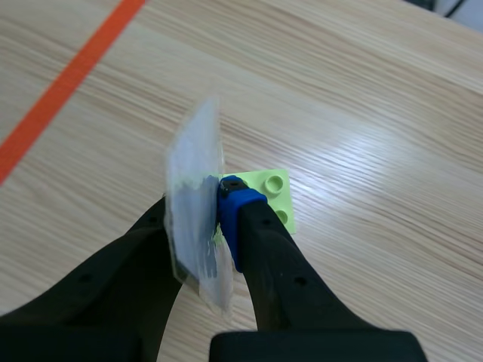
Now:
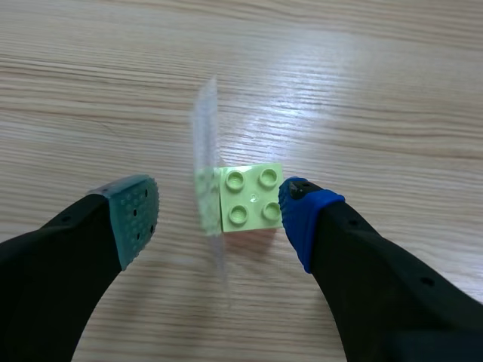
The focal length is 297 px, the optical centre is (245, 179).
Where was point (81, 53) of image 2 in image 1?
[284, 130]
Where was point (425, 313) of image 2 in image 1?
on the gripper
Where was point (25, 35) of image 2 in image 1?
[245, 103]
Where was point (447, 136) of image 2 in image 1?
out of view
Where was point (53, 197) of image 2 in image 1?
hidden
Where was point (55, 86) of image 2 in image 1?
[258, 150]
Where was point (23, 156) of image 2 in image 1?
hidden
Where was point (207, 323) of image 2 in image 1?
out of view
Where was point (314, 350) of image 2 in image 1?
out of view
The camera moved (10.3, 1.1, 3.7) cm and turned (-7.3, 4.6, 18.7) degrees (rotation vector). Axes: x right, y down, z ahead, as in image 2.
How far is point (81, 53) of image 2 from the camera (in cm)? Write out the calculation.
In image 1: (284, 130)
Lens distortion: small
Corrected for the turn = (284, 130) rotated by (7.3, -4.6, -18.7) degrees = (237, 85)
Disparity in x = 237 - 81 = 156 px
Pixels from centre = 237 - 245 = -8 px
Depth = (focal length * move right - pixels from centre * move ahead) / disparity = (297 * 10.3 - (-8) * 3.7) / 156 = (3059.1 - (-29.6)) / 156 = 3088.7 / 156 = 19.8 cm
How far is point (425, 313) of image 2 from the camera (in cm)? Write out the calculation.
In image 1: it moves with the camera, so can't triangulate
Depth ~ 6.2 cm
